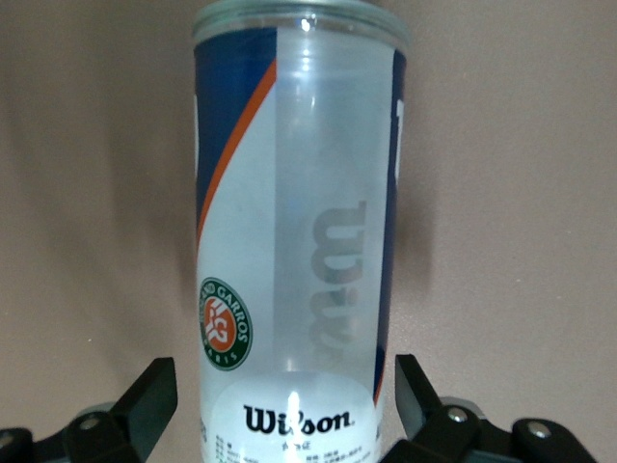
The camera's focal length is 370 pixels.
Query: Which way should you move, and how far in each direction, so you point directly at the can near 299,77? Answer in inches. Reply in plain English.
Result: I'd say 0.3 inches to the right and 4.3 inches up.
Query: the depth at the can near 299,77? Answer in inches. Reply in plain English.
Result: Around 4.1 inches.
